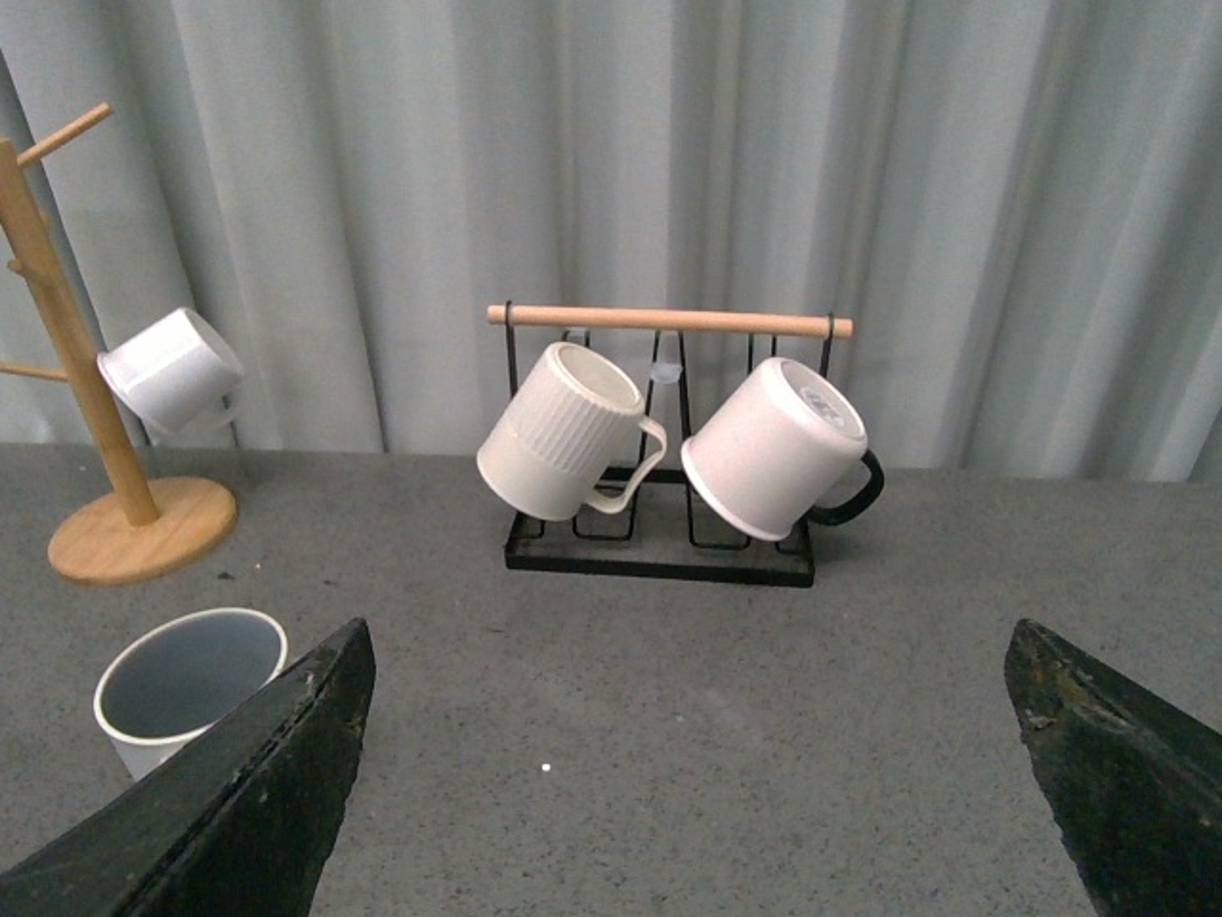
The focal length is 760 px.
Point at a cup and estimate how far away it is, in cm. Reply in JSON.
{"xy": [545, 457], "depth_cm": 48.8}
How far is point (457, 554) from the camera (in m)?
0.577
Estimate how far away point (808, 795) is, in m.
0.398
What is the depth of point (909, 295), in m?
0.639
